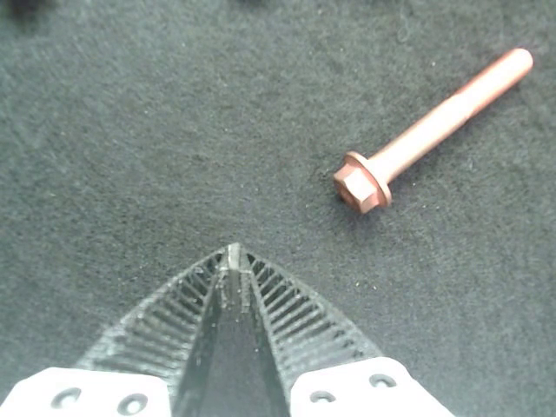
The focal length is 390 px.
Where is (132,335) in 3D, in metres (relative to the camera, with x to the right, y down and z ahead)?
(-0.030, 0.029, 0.087)

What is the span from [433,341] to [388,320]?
0.016m

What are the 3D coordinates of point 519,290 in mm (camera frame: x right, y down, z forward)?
(79, 28, 126)

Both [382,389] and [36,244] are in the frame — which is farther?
[36,244]

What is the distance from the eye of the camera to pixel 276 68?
0.407ft

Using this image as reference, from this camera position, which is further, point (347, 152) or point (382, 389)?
point (347, 152)

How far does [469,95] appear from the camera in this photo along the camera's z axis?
119 mm

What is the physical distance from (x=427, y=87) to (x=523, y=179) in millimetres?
42

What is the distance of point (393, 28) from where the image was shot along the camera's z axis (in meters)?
0.125

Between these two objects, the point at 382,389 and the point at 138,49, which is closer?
the point at 382,389

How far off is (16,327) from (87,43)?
0.296ft

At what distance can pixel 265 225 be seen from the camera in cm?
12.3

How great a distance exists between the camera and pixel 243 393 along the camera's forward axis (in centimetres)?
12.4

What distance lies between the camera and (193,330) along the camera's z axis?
0.090 m

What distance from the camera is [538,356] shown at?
0.126 meters

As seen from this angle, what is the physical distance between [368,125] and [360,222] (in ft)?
0.101

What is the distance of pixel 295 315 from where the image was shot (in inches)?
3.77

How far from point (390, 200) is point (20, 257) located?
0.370 feet

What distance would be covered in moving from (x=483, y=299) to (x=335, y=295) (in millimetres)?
47

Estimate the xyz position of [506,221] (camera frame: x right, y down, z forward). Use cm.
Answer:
(7.5, 0.6, 12.6)

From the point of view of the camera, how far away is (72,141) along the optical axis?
12.2 cm
